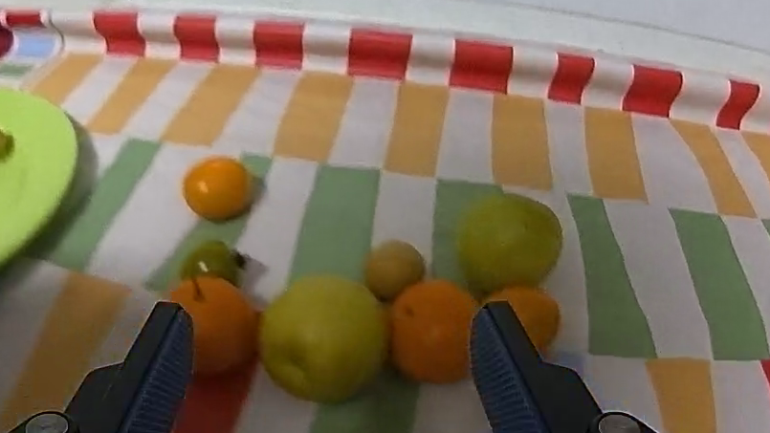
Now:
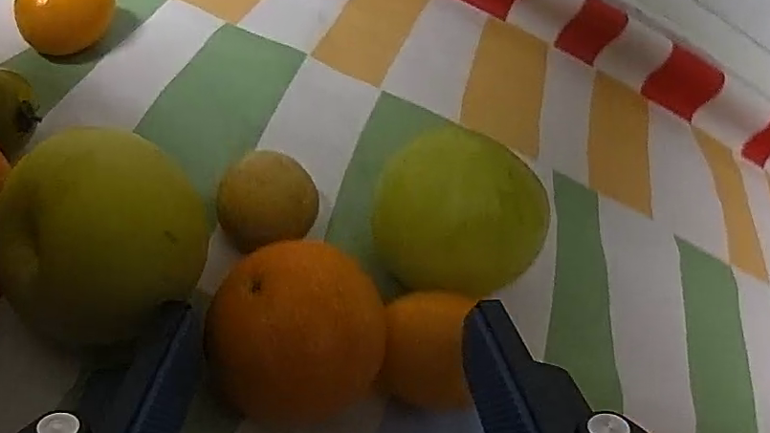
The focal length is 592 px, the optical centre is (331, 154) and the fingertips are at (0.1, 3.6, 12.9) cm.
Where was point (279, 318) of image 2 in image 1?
[427, 325]
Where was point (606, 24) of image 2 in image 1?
[580, 70]
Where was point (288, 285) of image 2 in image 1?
[424, 307]
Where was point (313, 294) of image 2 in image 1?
[438, 308]
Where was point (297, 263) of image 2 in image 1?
[424, 294]
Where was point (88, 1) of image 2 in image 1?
[235, 178]
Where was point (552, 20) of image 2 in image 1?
[540, 81]
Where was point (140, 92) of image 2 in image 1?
[287, 228]
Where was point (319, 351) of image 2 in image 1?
[451, 334]
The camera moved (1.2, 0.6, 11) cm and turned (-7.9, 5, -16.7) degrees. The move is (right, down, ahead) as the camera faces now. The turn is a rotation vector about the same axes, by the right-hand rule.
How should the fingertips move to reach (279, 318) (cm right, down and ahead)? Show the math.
In image 1: (427, 325)
Lens distortion: too large to triangulate
Estimated depth ≈ 11.8 cm
Right of the camera = (x - centre x) * depth / focal length = (279 - 331) * 11.8 / 592 = -1.0 cm
Down from the camera = (y - centre y) * depth / focal length = (318 - 154) * 11.8 / 592 = 3.3 cm
Offset = (right, down, depth) - fingertips = (-1.0, 3.3, 11.8) - (0.1, 3.6, 12.9) = (-1.1, -0.3, -1.1) cm
Between the fingers? yes
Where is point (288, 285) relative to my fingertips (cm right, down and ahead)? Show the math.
In image 1: (424, 307)
Lens distortion: too large to triangulate
Estimated depth ≈ 12.2 cm
Right of the camera = (x - centre x) * depth / focal length = (288 - 331) * 12.2 / 592 = -0.9 cm
Down from the camera = (y - centre y) * depth / focal length = (285 - 154) * 12.2 / 592 = 2.7 cm
Offset = (right, down, depth) - fingertips = (-0.9, 2.7, 12.2) - (0.1, 3.6, 12.9) = (-1.0, -0.9, -0.7) cm
Between the fingers? maybe
